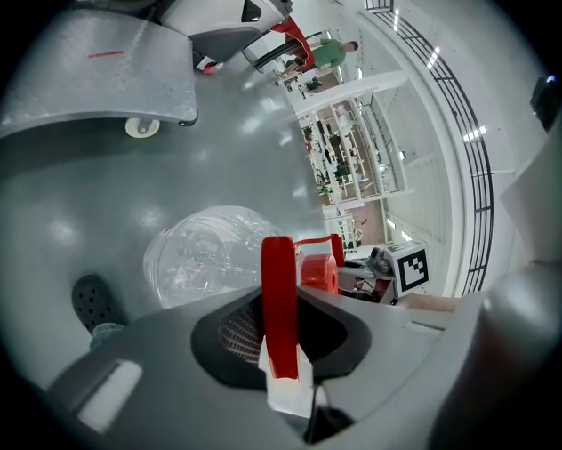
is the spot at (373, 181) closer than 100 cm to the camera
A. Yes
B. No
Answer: B
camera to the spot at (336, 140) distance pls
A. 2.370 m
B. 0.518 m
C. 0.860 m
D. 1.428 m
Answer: A
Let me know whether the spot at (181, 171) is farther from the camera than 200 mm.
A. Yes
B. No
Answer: A
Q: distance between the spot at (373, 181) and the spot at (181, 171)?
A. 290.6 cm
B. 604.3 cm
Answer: A
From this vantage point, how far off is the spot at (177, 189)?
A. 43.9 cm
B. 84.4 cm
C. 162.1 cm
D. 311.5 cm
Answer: A
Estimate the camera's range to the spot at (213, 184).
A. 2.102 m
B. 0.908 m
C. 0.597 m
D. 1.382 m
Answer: C
